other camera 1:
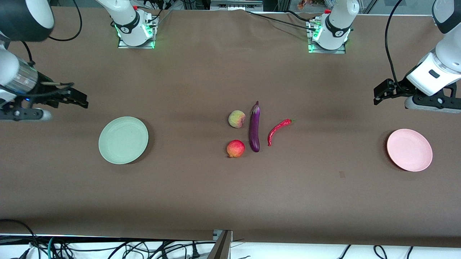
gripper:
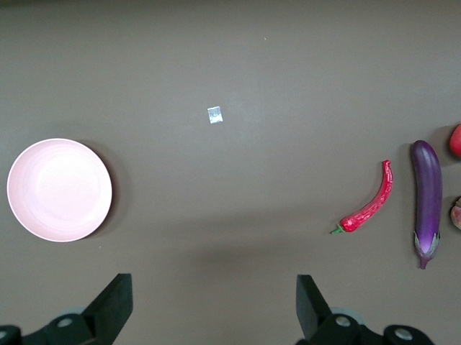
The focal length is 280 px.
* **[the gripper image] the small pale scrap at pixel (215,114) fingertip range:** 42 cm.
